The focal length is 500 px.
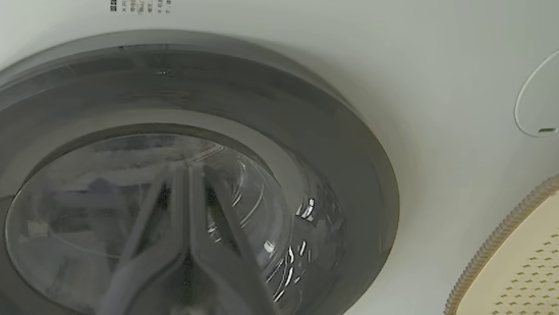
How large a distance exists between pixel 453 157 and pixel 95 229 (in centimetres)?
35.5

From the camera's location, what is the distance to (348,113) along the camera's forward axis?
39.6 centimetres

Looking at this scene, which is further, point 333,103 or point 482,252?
point 482,252

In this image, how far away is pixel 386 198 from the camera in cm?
45.8

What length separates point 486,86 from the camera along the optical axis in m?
0.460

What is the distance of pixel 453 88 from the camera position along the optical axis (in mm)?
454

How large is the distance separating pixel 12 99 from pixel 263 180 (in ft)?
0.786

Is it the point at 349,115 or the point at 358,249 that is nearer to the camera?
the point at 349,115

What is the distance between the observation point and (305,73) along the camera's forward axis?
37.7 centimetres

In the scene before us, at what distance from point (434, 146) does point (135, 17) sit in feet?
0.974

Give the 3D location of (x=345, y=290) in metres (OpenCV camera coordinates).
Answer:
(0.062, 0.130, 0.543)

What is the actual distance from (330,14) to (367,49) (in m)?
0.046

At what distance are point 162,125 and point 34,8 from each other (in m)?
0.130

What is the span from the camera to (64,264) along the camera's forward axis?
52.2 centimetres

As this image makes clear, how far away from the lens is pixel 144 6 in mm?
343

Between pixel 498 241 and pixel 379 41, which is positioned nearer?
pixel 379 41

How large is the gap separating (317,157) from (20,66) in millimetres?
241

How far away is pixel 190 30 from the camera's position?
363 millimetres

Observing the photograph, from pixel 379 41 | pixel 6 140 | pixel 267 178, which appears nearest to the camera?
pixel 6 140

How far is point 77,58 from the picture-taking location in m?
0.326

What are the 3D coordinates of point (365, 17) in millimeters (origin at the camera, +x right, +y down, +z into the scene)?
(64, -106, 390)

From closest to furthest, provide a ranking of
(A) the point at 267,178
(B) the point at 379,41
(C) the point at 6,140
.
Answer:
(C) the point at 6,140 → (B) the point at 379,41 → (A) the point at 267,178

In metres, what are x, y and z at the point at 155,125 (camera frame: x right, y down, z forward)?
(-0.096, -0.024, 0.382)
